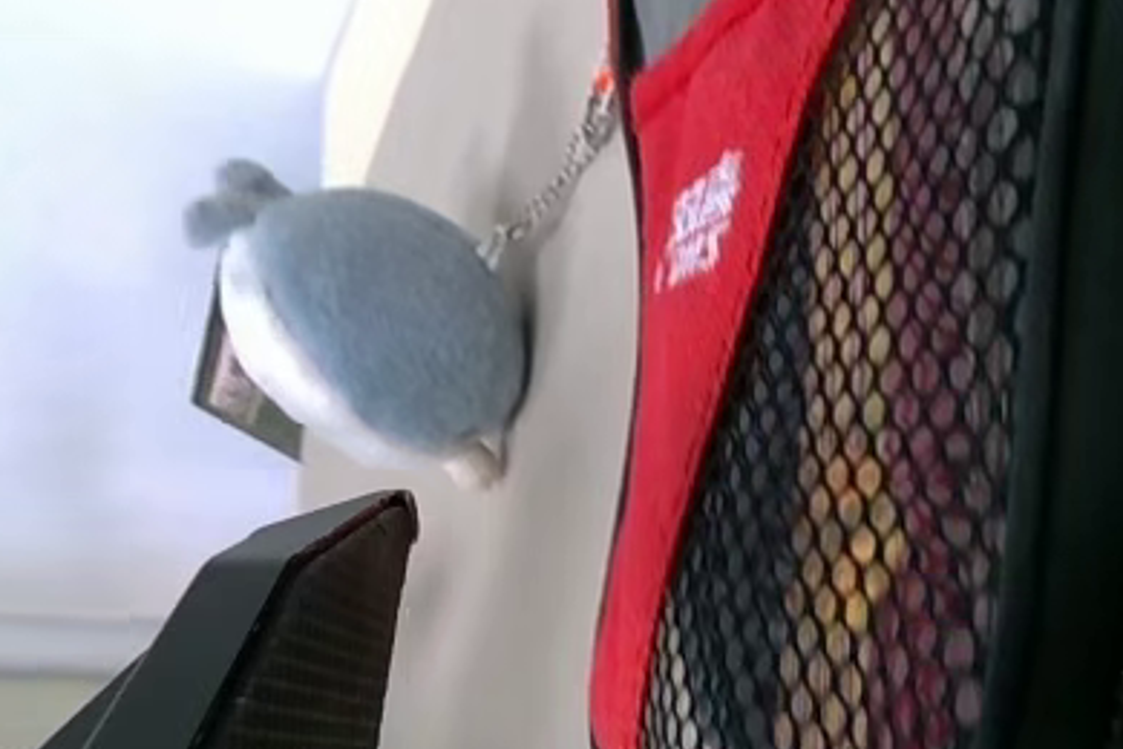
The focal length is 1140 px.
[request] teleop here, will the small grey plush toy at (372, 321) fit between the pads at 4 centimetres open?
[reply] Nope
